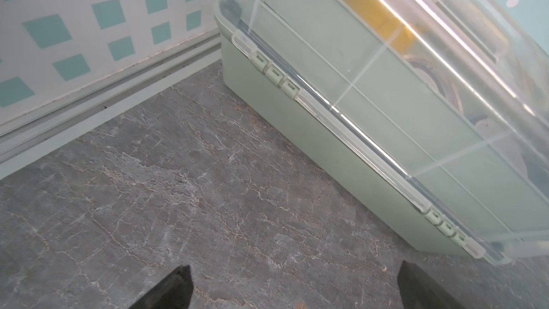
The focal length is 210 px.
<question>Is the arm lined up on the plastic box at (415, 122), give or take 5 centimetres? Yes or no?</question>
<answer>No</answer>
<question>What advance is still needed to bring the fingertips level with the plastic box at (415, 122)? Tell me briefly.</question>
<answer>Something like 11.3 centimetres.</answer>
